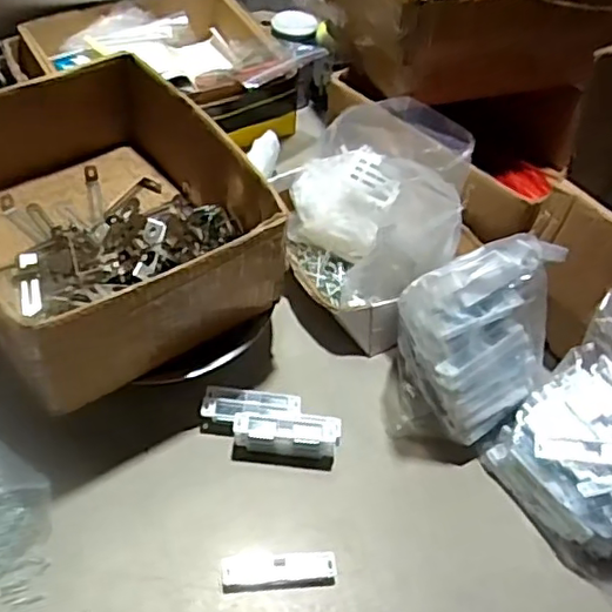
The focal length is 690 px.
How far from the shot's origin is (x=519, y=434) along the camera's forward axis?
64.1cm

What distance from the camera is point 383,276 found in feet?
2.449

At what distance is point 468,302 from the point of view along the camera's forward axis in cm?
61.7

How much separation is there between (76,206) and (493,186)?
45.2 centimetres

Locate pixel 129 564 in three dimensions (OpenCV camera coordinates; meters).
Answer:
(-0.146, 0.214, 0.565)

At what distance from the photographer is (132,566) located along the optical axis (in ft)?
1.850

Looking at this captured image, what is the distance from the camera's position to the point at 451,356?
24.29 inches

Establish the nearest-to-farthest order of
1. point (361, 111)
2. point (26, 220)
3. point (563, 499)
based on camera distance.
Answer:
1. point (563, 499)
2. point (26, 220)
3. point (361, 111)

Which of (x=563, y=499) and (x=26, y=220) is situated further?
(x=26, y=220)

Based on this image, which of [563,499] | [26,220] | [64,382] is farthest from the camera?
[26,220]

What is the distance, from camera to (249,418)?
63.5cm

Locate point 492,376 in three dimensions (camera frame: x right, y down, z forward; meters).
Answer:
(0.169, 0.064, 0.634)

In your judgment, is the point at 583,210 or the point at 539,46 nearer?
the point at 583,210

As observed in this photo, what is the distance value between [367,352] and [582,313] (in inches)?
8.42

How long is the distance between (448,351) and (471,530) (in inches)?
6.44

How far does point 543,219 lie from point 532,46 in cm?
26.3

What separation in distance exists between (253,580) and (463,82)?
0.598 m

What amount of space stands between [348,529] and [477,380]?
176mm

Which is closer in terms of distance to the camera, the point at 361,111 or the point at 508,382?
the point at 508,382

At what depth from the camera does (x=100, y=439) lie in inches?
36.86

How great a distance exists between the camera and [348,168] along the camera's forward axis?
77.1 cm

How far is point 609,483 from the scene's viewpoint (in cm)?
58.5

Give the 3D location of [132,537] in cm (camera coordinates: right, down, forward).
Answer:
(-14.8, 19.7, 58.0)
